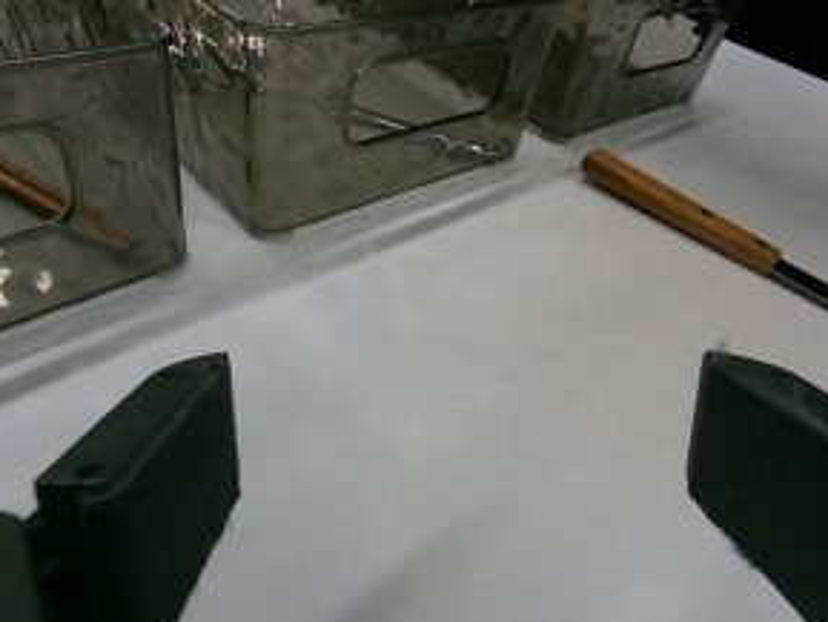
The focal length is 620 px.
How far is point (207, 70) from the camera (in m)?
0.21
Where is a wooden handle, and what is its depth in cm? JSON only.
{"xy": [640, 190], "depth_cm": 28.7}
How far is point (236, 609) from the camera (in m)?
0.14
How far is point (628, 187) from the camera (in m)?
0.29
